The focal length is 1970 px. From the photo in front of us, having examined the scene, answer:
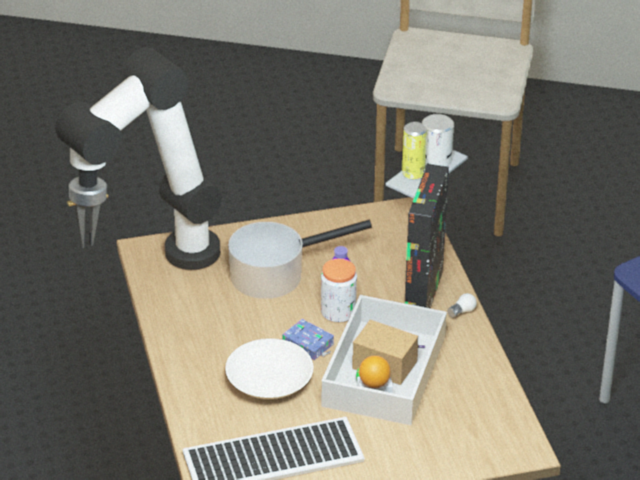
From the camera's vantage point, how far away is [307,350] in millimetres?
4355

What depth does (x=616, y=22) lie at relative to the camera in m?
6.59

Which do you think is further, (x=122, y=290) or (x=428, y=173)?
(x=122, y=290)

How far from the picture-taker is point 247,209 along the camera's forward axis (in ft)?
20.32

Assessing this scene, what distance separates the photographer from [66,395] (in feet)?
18.06

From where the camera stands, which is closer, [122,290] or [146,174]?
[122,290]

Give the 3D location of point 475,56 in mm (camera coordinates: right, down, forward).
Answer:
(479, -565, 6053)

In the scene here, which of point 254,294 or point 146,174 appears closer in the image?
point 254,294

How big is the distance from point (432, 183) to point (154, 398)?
1.45 m

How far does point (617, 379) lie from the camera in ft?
18.29

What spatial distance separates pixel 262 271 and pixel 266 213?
5.606 feet

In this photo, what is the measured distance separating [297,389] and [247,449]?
0.19 meters

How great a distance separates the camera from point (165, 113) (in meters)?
4.32

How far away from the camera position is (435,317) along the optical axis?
438.9 cm

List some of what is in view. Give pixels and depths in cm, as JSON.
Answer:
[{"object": "jar", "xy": [338, 290], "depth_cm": 439.9}, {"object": "can", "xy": [414, 150], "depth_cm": 456.8}]

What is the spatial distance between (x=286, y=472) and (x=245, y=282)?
0.60 meters

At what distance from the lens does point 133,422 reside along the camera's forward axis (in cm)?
542.1

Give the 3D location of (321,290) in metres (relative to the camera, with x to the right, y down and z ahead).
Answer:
(0.003, 0.114, 4.440)
